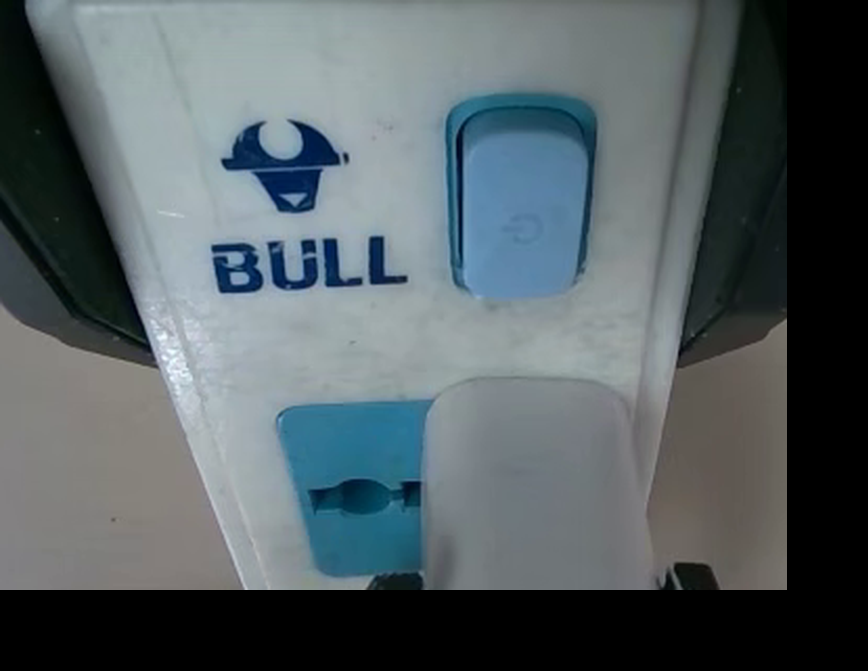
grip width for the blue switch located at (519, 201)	12 millimeters
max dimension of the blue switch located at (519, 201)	18 millimeters
